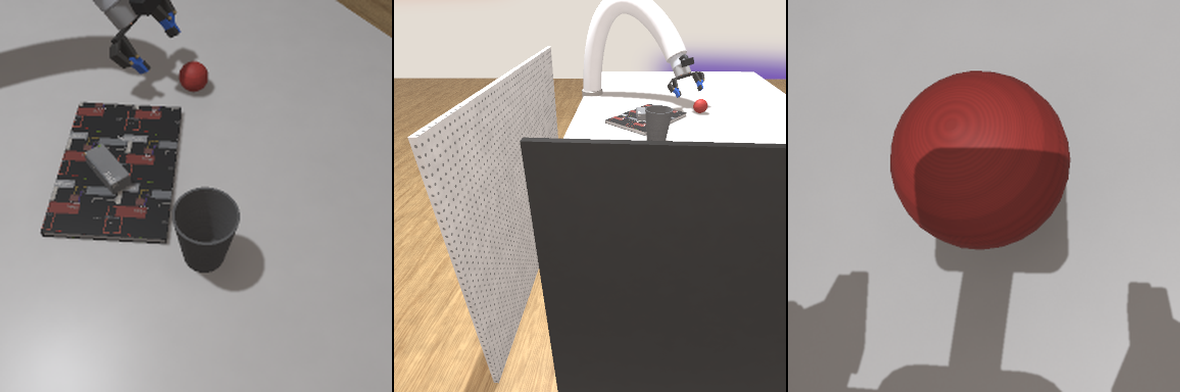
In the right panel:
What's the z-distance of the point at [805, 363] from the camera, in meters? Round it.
Around 0.17 m.

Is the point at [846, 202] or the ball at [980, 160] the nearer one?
The ball at [980, 160].

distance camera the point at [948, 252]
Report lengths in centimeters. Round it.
Around 17 cm.

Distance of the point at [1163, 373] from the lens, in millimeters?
Around 137 mm.

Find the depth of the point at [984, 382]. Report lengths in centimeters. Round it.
Around 15 cm.

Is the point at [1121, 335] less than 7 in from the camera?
Yes.

